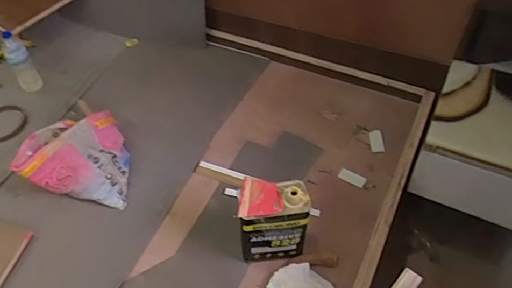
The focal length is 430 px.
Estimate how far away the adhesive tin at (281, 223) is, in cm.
108.5
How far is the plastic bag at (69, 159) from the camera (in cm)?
132.8
